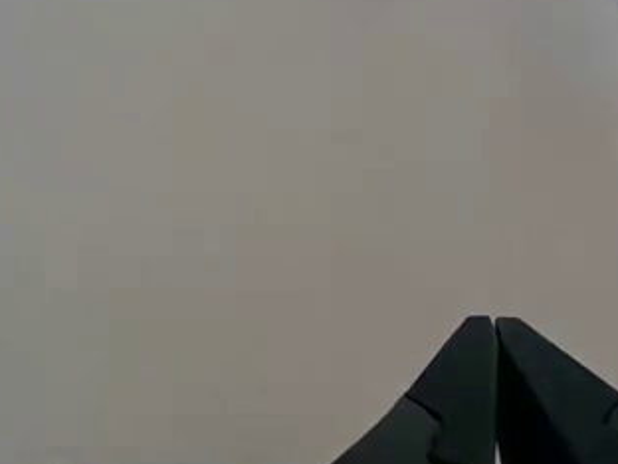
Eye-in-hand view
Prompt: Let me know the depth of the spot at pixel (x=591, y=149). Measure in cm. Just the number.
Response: 25.3

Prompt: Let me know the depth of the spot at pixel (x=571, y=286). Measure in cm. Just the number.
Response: 22.5

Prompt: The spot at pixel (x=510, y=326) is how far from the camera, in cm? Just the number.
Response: 9.6

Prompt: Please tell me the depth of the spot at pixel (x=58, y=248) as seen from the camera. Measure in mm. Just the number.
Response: 200

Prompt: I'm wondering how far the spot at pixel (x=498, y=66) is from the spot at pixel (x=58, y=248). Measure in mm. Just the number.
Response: 178

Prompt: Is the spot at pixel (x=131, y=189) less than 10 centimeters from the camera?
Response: No.

